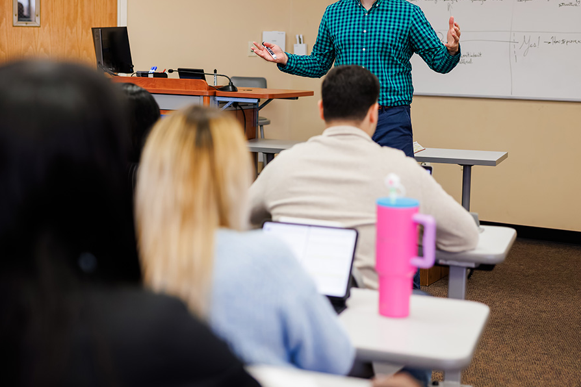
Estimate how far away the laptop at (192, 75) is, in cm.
443.0
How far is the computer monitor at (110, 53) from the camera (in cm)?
472.3
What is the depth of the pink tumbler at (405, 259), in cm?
142.6
